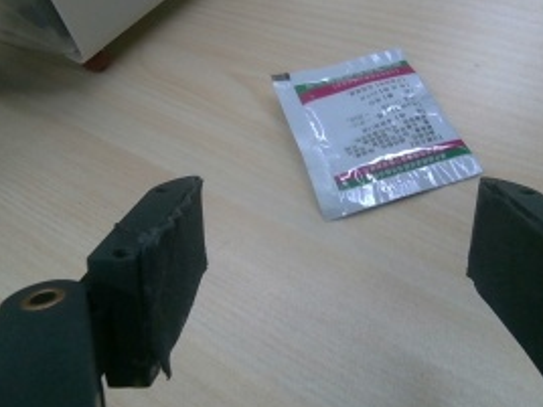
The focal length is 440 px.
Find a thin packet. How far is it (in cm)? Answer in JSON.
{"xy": [385, 150], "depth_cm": 18.8}
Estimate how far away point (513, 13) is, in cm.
24.9
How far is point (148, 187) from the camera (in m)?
0.198
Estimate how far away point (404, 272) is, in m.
0.161
